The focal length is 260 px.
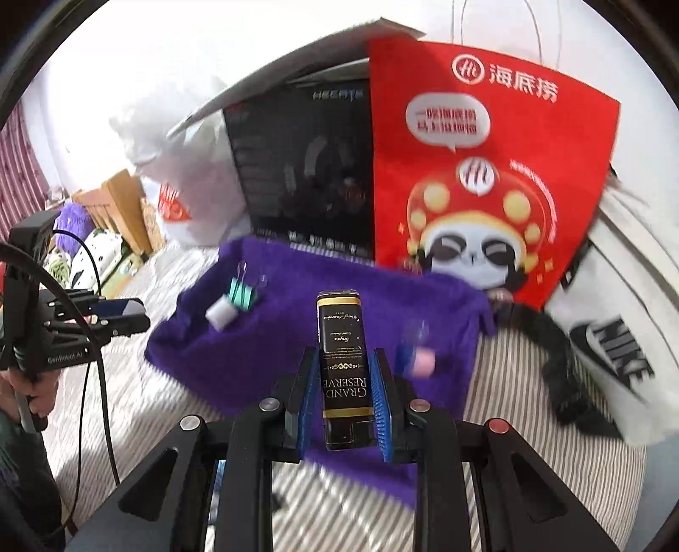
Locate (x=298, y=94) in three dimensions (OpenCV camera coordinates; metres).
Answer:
(-0.049, -0.206, 0.218)

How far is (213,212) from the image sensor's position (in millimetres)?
361

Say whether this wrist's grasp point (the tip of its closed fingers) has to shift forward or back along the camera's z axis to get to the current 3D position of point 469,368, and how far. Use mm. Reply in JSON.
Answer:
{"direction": "forward", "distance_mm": 77}

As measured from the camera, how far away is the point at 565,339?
8.11 inches

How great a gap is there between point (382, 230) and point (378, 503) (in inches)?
10.91

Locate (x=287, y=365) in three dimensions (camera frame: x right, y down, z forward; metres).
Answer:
(-0.059, 0.079, 0.258)

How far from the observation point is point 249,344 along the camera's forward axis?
278 millimetres

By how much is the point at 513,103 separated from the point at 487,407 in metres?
0.276

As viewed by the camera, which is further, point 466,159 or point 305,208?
point 305,208

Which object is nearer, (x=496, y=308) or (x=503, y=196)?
(x=503, y=196)

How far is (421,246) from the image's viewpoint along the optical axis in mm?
274

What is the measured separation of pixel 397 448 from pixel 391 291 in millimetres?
238

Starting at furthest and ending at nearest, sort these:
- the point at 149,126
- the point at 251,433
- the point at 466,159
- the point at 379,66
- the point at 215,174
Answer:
1. the point at 215,174
2. the point at 149,126
3. the point at 466,159
4. the point at 379,66
5. the point at 251,433

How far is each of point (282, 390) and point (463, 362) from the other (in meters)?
0.186

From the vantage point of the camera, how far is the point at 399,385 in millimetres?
89

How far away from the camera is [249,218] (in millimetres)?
413

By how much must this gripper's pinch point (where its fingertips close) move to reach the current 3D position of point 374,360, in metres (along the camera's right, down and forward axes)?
(0.012, -0.006, -0.020)

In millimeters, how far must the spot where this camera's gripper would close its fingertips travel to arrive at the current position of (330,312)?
26

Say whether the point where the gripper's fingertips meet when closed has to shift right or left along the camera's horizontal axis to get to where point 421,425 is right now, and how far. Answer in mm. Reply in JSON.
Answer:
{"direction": "right", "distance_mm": 22}

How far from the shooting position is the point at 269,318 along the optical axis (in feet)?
0.986

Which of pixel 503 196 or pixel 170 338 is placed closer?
pixel 503 196

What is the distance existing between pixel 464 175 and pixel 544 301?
185mm

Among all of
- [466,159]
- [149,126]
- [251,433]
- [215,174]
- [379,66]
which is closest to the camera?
[251,433]

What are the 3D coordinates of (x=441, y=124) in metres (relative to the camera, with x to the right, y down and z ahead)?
(0.083, -0.141, 0.181)

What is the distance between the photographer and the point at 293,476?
0.602ft

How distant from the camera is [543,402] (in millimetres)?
198

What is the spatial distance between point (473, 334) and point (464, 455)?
0.189 meters
